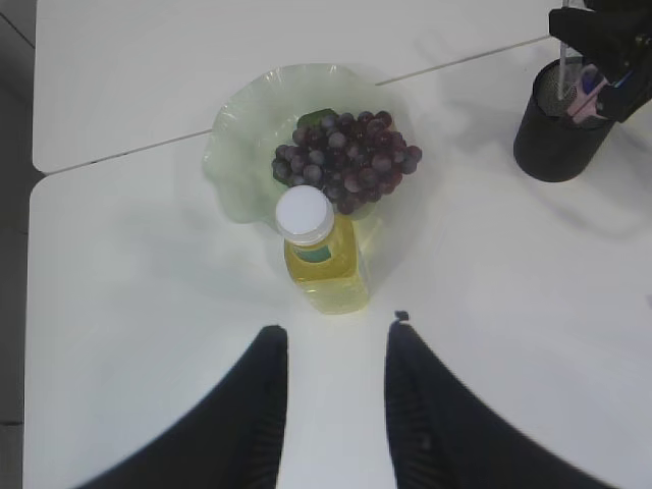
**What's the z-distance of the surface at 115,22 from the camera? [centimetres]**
75.3 centimetres.

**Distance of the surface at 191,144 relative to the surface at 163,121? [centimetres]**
5.8 centimetres.

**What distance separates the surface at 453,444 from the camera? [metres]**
0.072 metres.

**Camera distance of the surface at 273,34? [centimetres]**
69.4 centimetres.

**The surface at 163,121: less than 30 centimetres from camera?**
No.

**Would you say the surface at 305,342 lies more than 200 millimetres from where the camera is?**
Yes.

